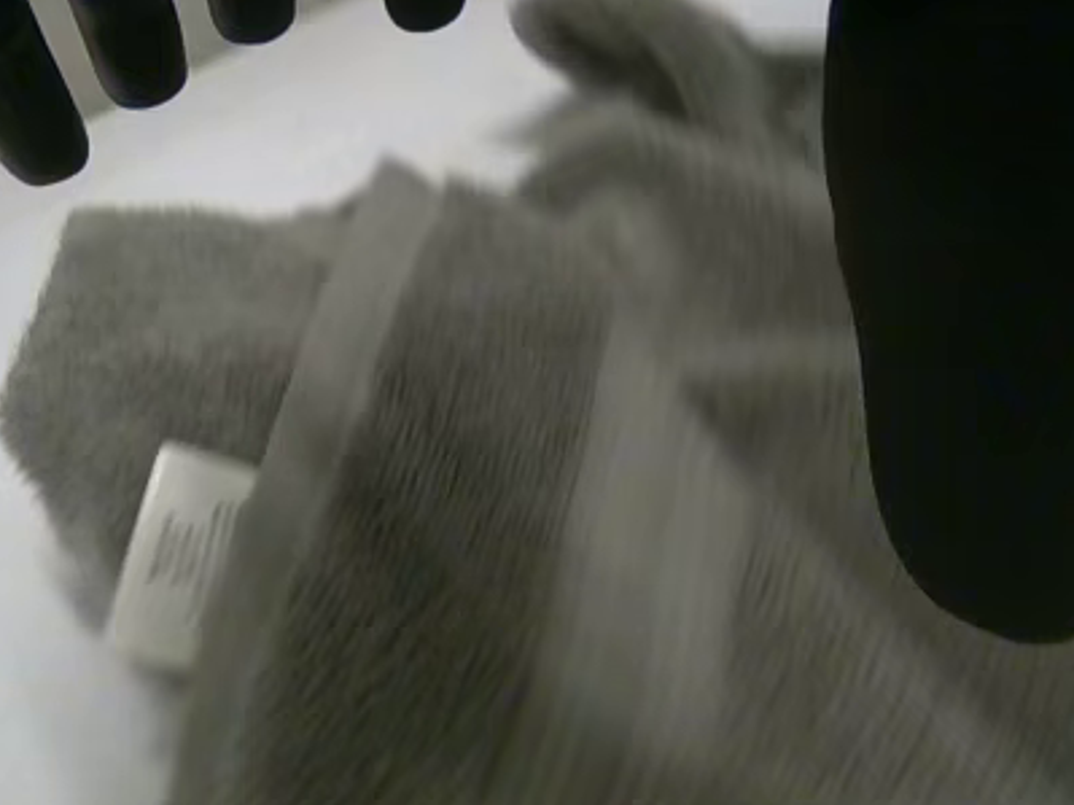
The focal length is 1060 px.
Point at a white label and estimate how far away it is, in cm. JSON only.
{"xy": [179, 550], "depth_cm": 22.3}
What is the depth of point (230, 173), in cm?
54.1
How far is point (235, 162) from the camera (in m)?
0.557
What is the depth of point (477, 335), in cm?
24.5
